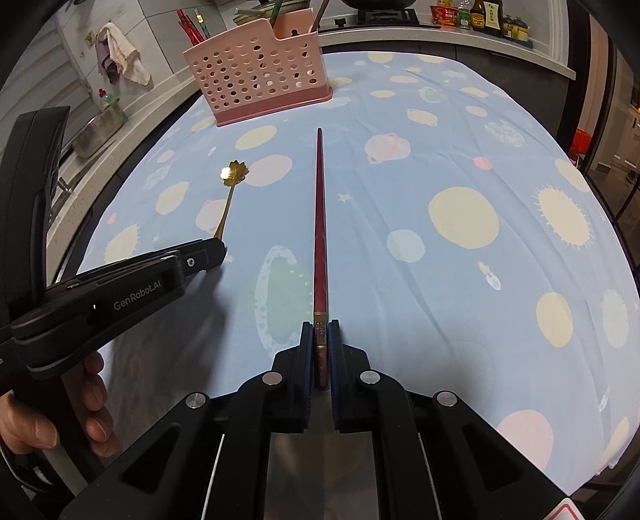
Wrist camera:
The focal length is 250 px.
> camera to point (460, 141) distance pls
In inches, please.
7.4 inches
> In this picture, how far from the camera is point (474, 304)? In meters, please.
0.116 meters
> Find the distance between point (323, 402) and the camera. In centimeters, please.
10.8 centimeters
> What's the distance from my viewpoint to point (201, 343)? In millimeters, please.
138 millimeters
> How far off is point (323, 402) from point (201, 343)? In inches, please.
3.3 inches
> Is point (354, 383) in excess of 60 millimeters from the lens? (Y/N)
Y
